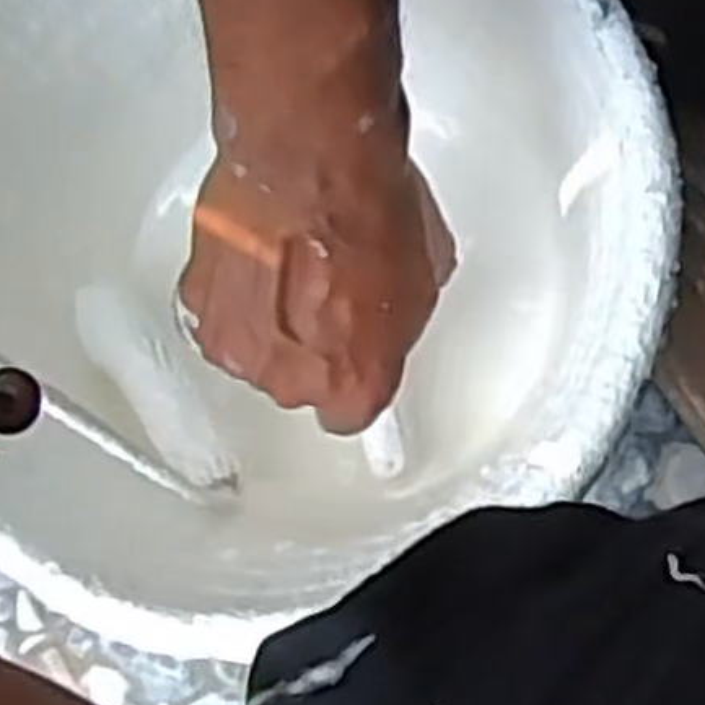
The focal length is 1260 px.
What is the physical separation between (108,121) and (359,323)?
208 mm

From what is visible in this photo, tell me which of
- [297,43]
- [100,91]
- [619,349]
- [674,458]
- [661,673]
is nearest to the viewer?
[661,673]

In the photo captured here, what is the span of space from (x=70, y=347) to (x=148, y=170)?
0.306 feet

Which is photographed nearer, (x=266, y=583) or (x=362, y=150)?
(x=362, y=150)

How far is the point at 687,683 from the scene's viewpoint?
25.7cm

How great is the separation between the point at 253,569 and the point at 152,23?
0.237m

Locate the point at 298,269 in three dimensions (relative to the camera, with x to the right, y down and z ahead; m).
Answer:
(-0.017, -0.027, 0.400)

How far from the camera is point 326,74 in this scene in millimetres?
346

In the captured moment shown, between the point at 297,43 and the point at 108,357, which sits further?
the point at 108,357

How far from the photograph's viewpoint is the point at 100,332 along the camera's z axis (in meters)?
0.565

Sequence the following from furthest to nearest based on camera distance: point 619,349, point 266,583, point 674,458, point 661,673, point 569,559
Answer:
point 674,458
point 266,583
point 619,349
point 569,559
point 661,673

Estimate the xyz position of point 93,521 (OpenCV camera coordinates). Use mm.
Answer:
(-100, 65, 491)

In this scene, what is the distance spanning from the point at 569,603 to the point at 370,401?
162mm

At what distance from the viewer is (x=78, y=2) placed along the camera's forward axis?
1.654ft

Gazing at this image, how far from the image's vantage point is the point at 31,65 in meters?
0.510

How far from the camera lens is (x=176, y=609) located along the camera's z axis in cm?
44.2

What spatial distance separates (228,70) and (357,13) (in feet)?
0.146

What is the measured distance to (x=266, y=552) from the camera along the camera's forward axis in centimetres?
50.1

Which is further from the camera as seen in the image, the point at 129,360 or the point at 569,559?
the point at 129,360

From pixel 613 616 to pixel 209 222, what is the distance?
0.648ft

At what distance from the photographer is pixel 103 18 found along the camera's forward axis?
1.704 ft

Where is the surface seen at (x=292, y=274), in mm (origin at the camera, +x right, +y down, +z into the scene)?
(-19, -25, 402)

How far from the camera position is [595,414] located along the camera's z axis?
1.365 ft
